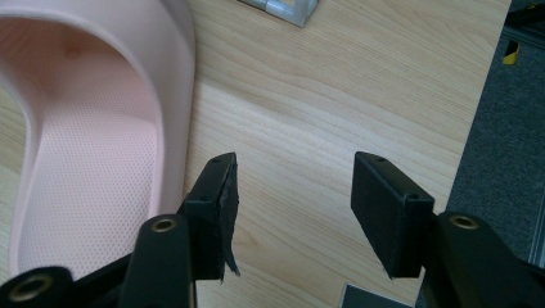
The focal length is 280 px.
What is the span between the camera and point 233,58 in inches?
8.83

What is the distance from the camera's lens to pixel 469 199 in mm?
865

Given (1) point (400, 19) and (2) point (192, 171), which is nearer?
(2) point (192, 171)

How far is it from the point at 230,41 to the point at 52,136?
0.143 m

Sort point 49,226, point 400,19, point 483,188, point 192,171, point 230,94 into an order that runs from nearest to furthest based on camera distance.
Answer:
point 49,226 → point 192,171 → point 230,94 → point 400,19 → point 483,188

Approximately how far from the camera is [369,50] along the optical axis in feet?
0.753

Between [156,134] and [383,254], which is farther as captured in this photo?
[156,134]

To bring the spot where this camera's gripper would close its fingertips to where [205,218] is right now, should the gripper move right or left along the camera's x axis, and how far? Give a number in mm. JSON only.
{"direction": "left", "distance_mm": 26}

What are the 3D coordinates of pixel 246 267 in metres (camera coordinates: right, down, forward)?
(-0.016, 0.071, 0.173)

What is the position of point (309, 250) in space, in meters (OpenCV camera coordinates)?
(0.023, 0.061, 0.176)

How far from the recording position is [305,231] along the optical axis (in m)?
0.180

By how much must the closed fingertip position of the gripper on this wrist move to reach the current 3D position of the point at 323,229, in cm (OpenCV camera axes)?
(2.4, 4.2, 6.9)

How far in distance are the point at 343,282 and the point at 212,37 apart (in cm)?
20.8

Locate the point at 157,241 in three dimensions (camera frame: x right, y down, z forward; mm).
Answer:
(-26, 20, 62)

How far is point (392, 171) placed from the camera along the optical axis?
0.086m

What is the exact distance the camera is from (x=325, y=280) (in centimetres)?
17.1

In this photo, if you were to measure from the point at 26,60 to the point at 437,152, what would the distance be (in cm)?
27.4

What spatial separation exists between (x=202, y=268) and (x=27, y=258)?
13.3cm

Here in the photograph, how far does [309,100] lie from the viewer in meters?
0.213

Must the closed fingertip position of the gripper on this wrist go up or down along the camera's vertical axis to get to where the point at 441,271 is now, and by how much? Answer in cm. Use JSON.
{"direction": "down", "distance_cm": 2.1}

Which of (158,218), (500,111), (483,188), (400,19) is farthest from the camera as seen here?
(500,111)

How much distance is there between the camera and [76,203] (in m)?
0.153

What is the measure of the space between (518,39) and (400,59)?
1.237 m

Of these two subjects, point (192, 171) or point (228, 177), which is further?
point (192, 171)

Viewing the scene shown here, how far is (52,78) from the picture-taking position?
7.19 inches

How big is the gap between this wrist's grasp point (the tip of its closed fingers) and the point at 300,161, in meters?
0.085

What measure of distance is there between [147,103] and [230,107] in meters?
0.058
